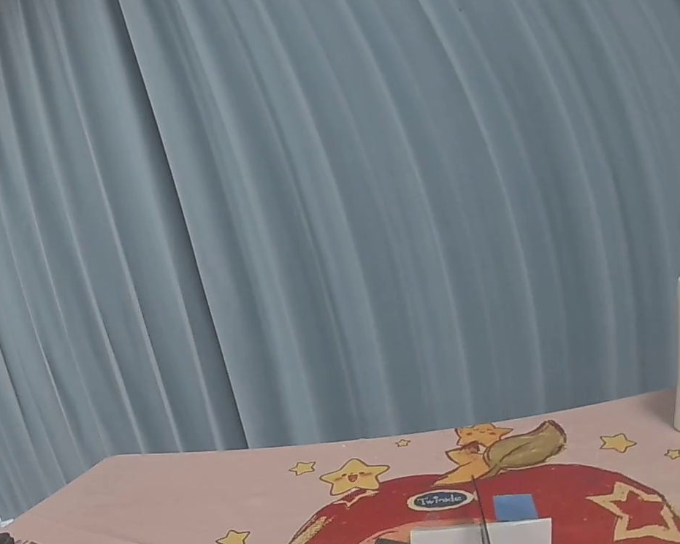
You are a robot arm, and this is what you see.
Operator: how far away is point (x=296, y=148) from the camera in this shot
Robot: 105.8 cm
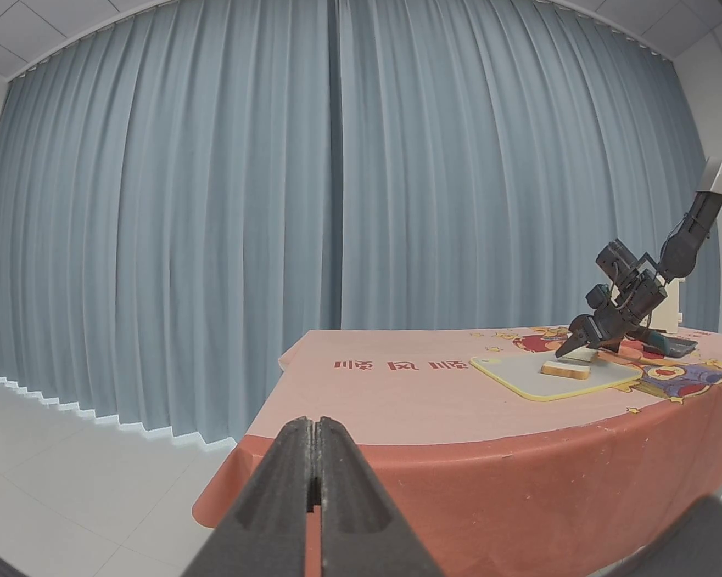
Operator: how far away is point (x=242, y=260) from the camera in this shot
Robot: 123.5 cm
